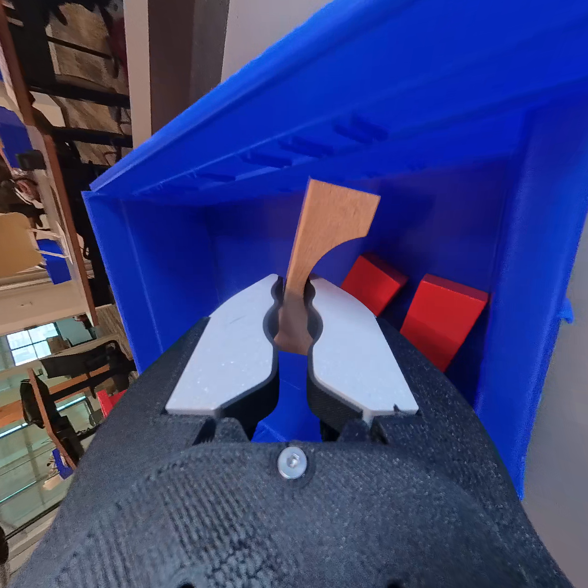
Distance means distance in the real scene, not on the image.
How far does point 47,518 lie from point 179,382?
7.214 m

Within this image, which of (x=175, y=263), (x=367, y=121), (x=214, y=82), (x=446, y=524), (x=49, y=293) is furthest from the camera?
(x=49, y=293)

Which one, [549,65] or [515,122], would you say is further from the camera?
[515,122]

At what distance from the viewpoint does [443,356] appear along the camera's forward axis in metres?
0.129

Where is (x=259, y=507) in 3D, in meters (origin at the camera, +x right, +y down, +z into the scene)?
(-0.006, 0.038, 0.044)

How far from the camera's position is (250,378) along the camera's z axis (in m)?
0.071

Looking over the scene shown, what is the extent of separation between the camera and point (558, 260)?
7.0cm

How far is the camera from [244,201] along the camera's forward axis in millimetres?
226

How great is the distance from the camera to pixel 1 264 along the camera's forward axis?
131.8 centimetres

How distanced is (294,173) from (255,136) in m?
0.050

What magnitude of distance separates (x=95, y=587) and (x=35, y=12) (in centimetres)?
170.2

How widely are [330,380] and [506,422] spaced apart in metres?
0.073

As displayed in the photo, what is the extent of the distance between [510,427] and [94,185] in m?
0.271

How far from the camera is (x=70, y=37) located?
2.049 m

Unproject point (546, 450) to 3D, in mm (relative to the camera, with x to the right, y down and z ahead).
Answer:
(128, 80, 125)

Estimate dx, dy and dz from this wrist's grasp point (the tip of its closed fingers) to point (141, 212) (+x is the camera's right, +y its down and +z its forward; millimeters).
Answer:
(-146, -69, 91)

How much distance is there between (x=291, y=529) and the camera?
0.041 m

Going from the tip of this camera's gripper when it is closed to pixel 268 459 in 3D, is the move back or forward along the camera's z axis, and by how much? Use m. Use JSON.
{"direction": "back", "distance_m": 0.094}

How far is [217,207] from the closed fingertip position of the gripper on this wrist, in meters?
0.158

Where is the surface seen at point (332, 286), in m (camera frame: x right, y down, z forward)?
(0.018, -0.003, 0.115)

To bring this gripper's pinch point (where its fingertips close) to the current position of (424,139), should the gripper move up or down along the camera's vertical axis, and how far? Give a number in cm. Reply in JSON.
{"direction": "up", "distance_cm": 4.8}

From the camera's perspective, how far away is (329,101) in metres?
0.066

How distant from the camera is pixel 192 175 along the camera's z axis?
0.134 meters

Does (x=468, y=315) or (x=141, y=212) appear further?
(x=141, y=212)

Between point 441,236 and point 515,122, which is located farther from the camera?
point 441,236

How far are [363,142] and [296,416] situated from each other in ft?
0.682

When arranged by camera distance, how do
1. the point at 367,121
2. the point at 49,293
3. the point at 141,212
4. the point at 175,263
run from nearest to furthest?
1. the point at 367,121
2. the point at 141,212
3. the point at 175,263
4. the point at 49,293
